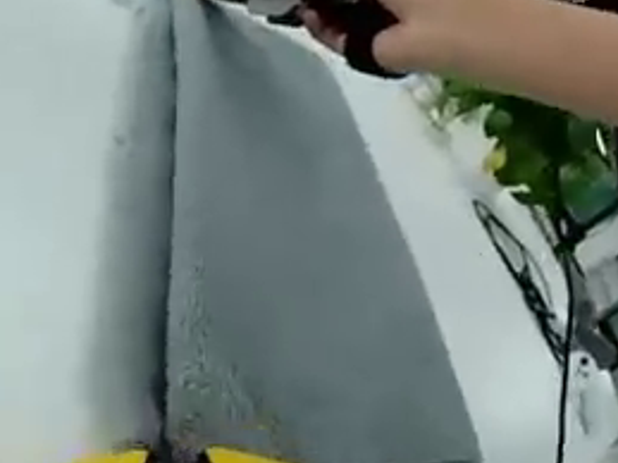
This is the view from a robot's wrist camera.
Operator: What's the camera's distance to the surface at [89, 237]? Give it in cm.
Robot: 15.8 centimeters.
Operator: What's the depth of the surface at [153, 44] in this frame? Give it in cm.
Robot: 27.7 centimeters.
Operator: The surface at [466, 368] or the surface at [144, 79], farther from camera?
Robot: The surface at [466, 368].
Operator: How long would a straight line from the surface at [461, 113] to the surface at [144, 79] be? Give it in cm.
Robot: 80.5 centimeters.
